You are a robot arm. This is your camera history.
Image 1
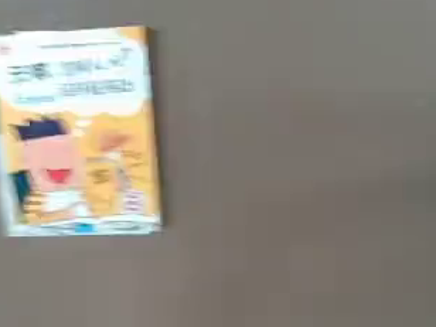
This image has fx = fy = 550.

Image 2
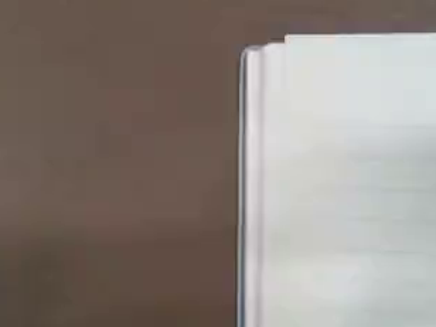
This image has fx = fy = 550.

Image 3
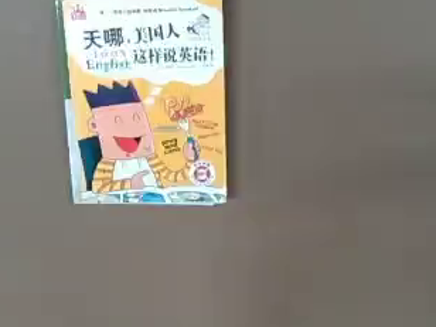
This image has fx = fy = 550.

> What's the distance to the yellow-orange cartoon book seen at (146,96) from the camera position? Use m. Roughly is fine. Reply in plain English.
It's about 0.62 meters away.
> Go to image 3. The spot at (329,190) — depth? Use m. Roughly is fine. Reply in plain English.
I'd estimate 0.66 meters.
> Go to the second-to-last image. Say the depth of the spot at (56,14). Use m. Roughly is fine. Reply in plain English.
Roughly 0.15 meters.
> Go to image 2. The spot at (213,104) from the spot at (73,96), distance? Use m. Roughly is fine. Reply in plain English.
It comes to 0.04 meters.
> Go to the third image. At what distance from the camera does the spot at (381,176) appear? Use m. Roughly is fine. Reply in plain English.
Looks like 0.66 meters.
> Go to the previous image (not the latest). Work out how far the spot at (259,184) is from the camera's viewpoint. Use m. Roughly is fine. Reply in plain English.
It's about 0.15 meters away.
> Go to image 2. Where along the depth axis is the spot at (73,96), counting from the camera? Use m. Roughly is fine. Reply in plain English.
Roughly 0.15 meters from the viewpoint.
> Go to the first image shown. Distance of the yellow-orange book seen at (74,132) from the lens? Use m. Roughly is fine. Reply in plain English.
Close to 0.62 meters.
